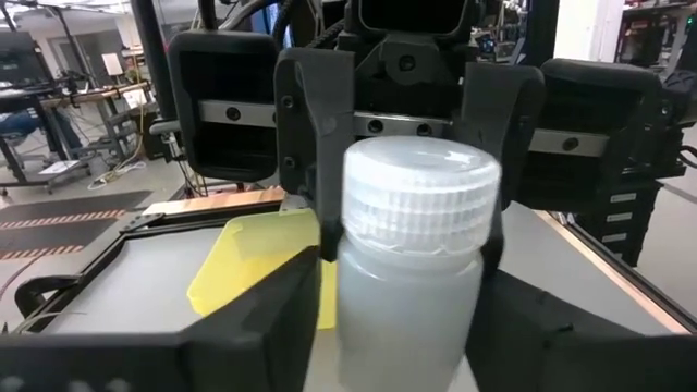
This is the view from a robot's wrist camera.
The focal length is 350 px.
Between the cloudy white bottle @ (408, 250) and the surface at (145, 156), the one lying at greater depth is the surface at (145, 156).
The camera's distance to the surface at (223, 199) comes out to 73.7 centimetres.
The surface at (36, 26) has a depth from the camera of 377.8 centimetres.
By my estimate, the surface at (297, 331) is 7.7 centimetres from the camera.
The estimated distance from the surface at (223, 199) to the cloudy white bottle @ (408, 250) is 72.6 centimetres.
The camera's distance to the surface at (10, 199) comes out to 326.4 centimetres.
